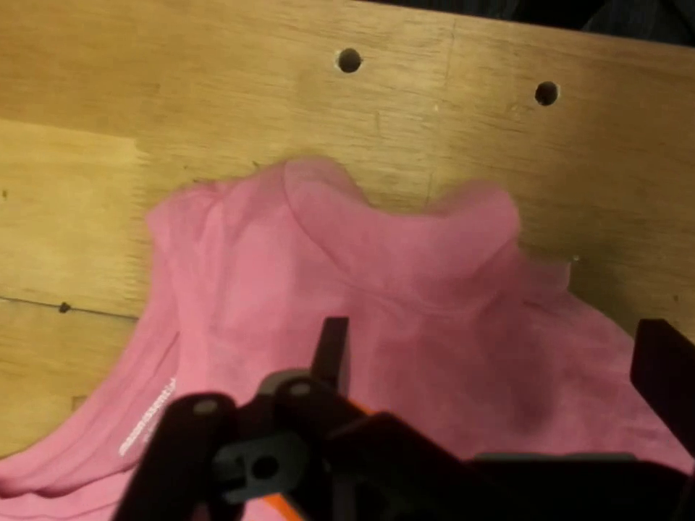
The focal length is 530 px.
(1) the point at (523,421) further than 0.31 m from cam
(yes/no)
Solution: No
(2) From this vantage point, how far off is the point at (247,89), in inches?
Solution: The point at (247,89) sits about 8.8 in away.
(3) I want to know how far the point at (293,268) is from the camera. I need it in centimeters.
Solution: The depth is 20.9 cm.
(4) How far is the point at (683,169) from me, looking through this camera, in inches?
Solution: 8.0 in.
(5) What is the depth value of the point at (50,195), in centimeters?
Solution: Estimated at 24.0 cm.
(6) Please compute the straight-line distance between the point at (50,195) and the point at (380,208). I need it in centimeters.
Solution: Somewhere around 14.2 cm.
